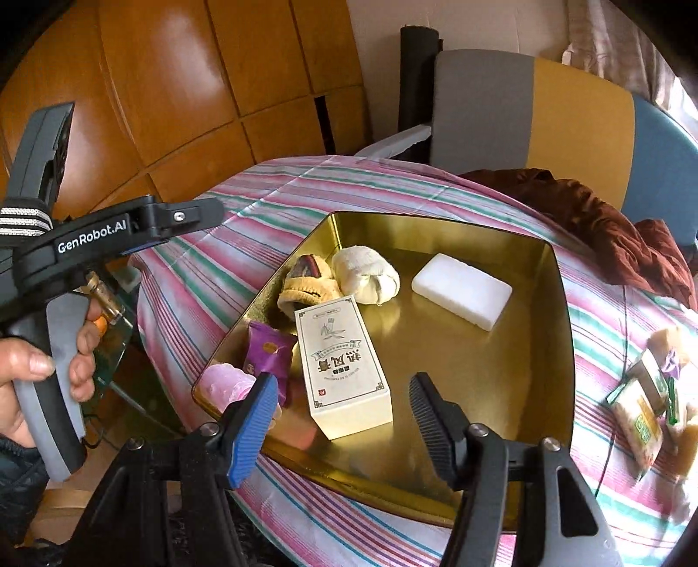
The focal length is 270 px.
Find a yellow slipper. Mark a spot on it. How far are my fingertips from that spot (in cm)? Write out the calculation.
Where the fingertips would meet: pixel (345, 378), depth ~ 12.9 cm
Yellow slipper: pixel (305, 283), depth ~ 25.6 cm
Forward = object depth - fingertip depth = 25.6 - 12.9 = 12.7 cm
Right of the fingertips ~ -3.7 cm
Down from the fingertips ~ -5.7 cm
Total distance = sqrt(forward**2 + right**2 + down**2) = sqrt(12.7**2 + (-3.7)**2 + (-5.7)**2) = 14.4 cm
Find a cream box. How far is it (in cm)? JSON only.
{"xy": [342, 370], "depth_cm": 17.4}
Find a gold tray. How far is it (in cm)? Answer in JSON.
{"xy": [562, 349], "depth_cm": 16.3}
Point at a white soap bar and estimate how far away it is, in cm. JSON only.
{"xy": [461, 290], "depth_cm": 25.1}
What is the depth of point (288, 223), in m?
0.440
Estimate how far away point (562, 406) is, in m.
0.135
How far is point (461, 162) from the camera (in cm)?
82.6
